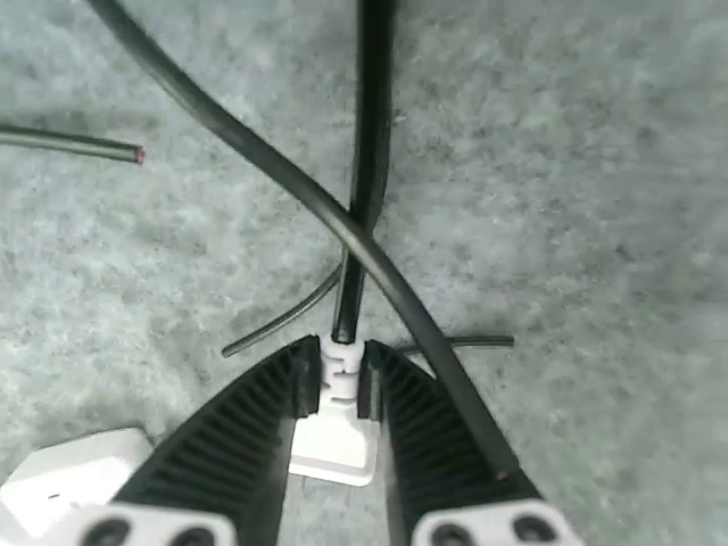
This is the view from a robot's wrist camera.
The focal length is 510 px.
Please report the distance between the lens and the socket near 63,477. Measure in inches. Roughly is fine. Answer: 7 inches
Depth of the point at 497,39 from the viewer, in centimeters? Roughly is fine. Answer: 14 centimeters
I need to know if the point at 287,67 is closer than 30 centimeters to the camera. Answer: Yes
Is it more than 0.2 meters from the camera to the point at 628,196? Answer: No
